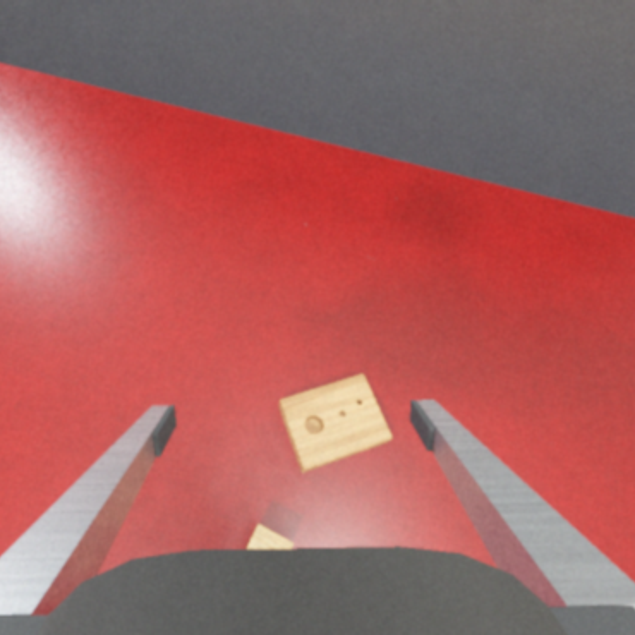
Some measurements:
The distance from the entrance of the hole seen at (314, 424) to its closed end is 1.3cm.
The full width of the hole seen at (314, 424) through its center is 1.5cm.
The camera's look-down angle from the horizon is 60 degrees.
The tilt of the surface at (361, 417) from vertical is 90 degrees.
